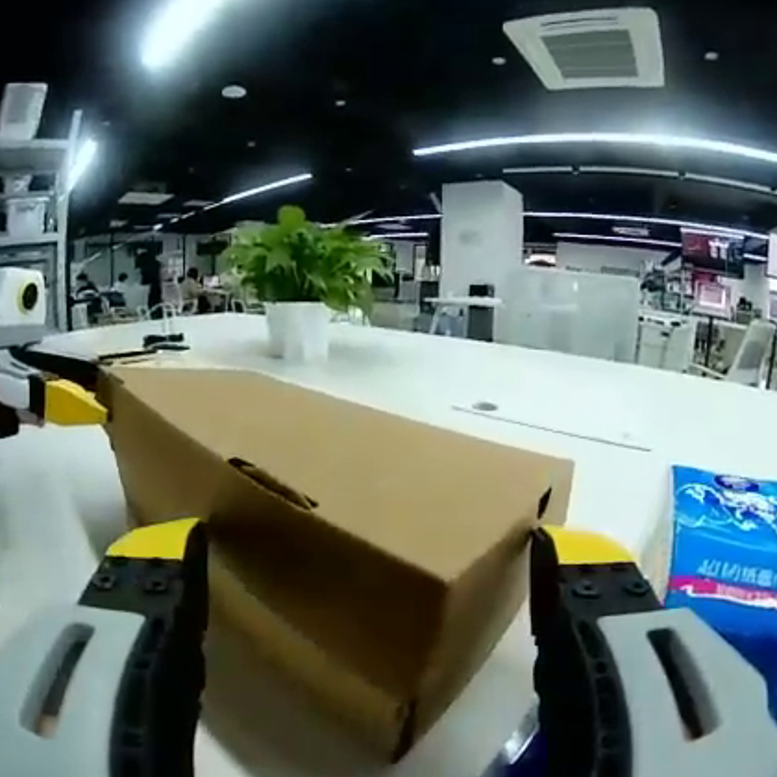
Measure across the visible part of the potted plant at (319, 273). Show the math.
Real size ≈ 27.4 cm
Opposite edges: (264, 302), (376, 245)
Size in the image = √((376 − 264)² + (302 − 245)²) = 126 px
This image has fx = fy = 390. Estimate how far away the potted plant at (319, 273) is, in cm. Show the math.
Depth = focal length × real size ÷ size in the image = 390 × 27.4 ÷ 126 = 84.8 cm
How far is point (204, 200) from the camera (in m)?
5.128
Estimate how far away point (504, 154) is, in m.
4.081
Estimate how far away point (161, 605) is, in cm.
6.1
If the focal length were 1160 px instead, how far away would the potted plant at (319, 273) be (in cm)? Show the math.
Depth = focal length × real size ÷ size in the image = 1160 × 27.4 ÷ 126 = 252.3 cm
